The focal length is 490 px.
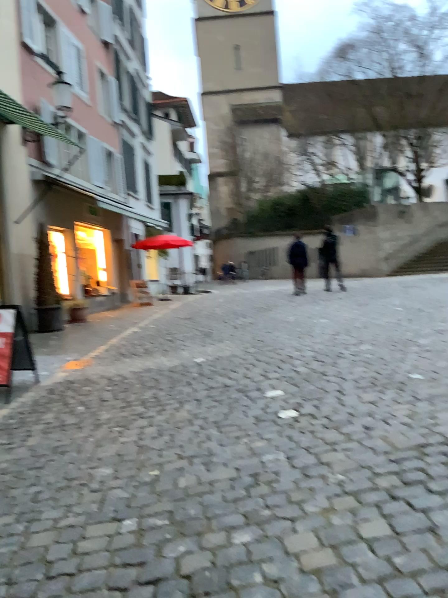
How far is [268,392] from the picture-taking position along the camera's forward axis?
14.1 feet

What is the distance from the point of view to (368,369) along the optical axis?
4555mm

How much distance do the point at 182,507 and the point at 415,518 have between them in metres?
1.16

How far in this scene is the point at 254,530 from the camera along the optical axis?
7.54ft

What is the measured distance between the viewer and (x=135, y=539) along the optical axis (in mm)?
2375

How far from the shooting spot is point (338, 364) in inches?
191

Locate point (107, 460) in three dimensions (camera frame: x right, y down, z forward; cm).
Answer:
(-78, 113, 335)

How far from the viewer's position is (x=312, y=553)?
2068mm

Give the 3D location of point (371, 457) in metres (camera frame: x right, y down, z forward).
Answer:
(0.85, 0.95, 2.85)

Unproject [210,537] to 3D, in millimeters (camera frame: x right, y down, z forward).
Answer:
(-60, 1139, 2301)

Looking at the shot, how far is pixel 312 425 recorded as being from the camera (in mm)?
3445

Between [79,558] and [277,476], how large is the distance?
3.63 feet

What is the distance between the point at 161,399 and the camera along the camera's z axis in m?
4.53

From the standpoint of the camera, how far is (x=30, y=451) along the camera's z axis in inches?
145

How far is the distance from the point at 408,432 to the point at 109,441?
2.10 m
